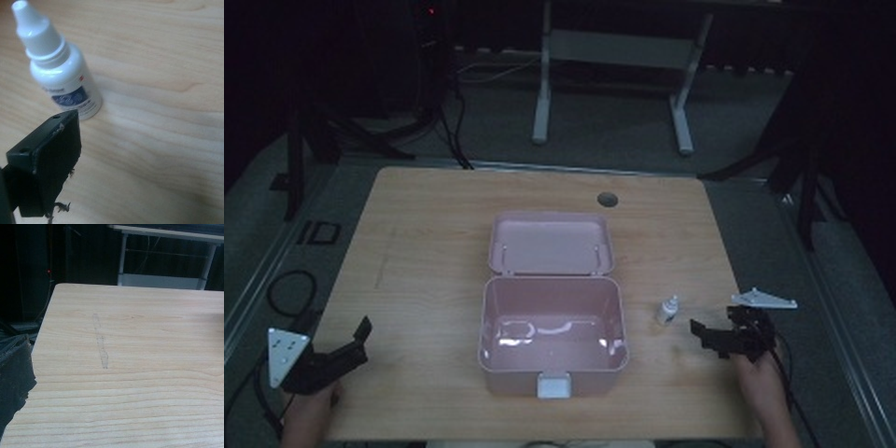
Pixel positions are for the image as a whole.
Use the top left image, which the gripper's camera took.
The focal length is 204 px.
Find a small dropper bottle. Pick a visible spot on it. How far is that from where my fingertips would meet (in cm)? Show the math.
Where the fingertips would meet: pixel (159, 123), depth ≈ 11.2 cm
Small dropper bottle: pixel (60, 74), depth ≈ 10.9 cm
Forward = object depth - fingertip depth = 10.9 - 11.2 = -0.3 cm
Right of the fingertips ≈ -5.4 cm
Down from the fingertips ≈ -2.7 cm
Straight-line distance = sqrt(forward^2 + right^2 + down^2) = sqrt((-0.3)^2 + (-5.4)^2 + (-2.7)^2) = 6.0 cm
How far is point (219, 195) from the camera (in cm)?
12.3
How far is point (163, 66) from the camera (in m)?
0.172
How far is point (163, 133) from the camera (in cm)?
14.3
